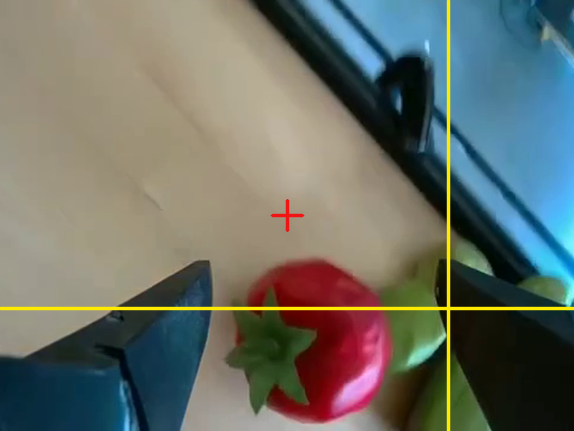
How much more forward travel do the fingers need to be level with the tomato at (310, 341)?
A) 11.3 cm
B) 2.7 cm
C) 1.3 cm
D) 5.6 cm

B)

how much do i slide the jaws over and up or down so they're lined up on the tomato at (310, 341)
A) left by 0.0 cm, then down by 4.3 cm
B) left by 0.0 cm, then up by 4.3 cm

A)

